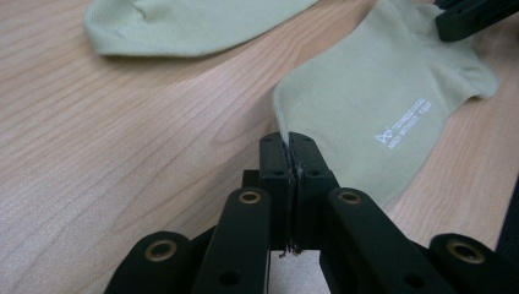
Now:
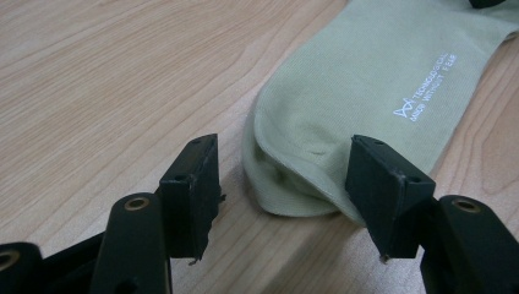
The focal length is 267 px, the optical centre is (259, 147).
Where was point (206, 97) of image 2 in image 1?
out of view
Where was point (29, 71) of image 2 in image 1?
out of view
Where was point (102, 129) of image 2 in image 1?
out of view
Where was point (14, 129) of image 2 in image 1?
out of view
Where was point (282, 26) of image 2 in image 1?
out of view
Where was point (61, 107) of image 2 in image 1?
out of view
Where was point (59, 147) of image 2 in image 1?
out of view
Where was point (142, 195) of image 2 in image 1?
on the gripper
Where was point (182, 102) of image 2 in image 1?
out of view
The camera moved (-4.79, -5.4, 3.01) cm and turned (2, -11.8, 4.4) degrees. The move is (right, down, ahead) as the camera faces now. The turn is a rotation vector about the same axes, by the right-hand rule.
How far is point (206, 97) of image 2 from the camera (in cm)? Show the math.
Match in image 1: out of view, so can't triangulate
Estimated depth ≈ 13.2 cm
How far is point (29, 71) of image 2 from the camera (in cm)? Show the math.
Match in image 1: out of view, so can't triangulate
Estimated depth ≈ 14.2 cm
